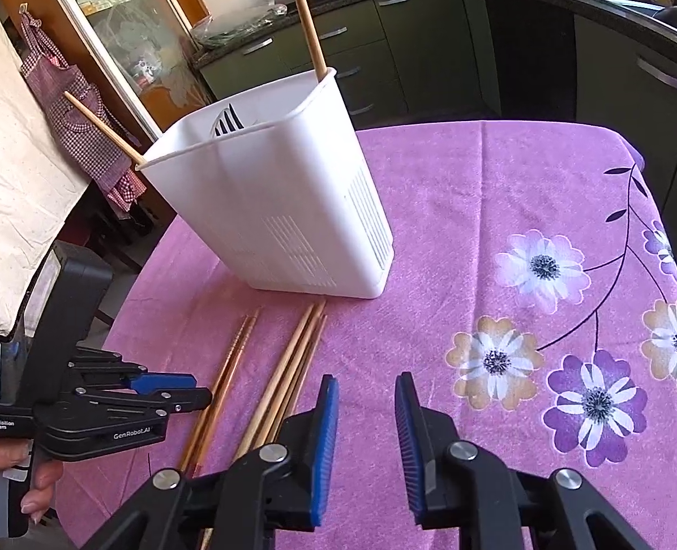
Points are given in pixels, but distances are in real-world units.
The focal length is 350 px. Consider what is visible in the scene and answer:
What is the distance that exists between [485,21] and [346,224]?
142.4cm

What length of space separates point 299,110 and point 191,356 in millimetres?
244

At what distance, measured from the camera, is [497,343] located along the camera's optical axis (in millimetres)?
204

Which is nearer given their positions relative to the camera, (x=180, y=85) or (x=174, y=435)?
(x=174, y=435)

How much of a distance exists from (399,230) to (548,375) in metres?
0.17

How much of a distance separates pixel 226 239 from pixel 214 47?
168.5cm

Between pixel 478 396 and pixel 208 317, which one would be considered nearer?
pixel 478 396

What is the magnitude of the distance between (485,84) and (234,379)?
171.9 cm

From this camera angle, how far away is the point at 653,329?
0.525ft

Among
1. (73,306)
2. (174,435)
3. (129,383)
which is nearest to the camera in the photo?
(73,306)

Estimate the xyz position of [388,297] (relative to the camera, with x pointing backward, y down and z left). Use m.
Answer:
(-0.257, 0.016, -0.037)

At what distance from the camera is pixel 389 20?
1.25 metres

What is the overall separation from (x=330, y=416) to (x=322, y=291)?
7.01 inches

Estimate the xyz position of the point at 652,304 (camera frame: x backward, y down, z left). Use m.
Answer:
(-0.169, 0.015, -0.219)

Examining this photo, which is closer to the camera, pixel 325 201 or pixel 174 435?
pixel 325 201

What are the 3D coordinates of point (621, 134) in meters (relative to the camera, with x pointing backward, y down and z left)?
(-0.550, -0.341, -0.630)

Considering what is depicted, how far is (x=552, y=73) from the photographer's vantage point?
0.76 meters

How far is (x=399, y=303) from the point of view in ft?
0.82

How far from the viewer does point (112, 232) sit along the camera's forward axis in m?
1.89

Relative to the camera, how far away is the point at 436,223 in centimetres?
28.4

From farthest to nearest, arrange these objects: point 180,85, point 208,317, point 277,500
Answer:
point 180,85 > point 208,317 > point 277,500

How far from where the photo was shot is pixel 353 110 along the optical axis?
1.64m

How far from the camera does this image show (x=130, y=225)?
7.056ft
